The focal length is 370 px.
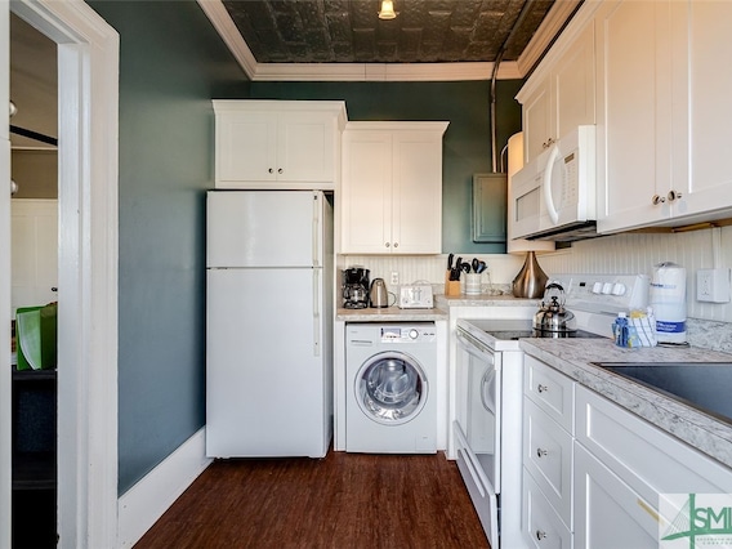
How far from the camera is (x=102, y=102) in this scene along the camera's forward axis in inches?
60.0

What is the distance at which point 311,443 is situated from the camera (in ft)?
8.10

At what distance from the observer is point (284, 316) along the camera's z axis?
2.45m

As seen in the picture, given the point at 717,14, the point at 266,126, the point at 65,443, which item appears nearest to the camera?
the point at 717,14

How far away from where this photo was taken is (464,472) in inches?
85.7

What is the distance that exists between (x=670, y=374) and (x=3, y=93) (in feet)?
7.18

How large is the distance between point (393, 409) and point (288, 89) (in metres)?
2.77

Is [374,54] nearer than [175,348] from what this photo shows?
No

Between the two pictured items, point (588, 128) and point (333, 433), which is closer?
point (588, 128)

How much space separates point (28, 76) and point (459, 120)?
10.6ft

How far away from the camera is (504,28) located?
8.87 feet

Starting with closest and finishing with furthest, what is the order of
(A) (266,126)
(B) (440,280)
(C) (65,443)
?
(C) (65,443) < (A) (266,126) < (B) (440,280)

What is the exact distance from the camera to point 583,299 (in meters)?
2.03

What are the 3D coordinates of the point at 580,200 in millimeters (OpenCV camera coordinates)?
(943, -325, 1604)

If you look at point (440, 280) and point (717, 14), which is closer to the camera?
point (717, 14)

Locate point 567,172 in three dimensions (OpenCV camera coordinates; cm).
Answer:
(94, -48, 170)

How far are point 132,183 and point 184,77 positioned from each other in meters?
0.87

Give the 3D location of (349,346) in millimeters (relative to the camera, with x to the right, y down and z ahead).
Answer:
(-107, 490, 2560)

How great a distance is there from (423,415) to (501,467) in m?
0.93

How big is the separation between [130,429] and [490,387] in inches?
65.6

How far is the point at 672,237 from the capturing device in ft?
4.99

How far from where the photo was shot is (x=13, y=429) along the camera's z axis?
68.1 inches

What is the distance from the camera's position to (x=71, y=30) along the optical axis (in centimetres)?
139
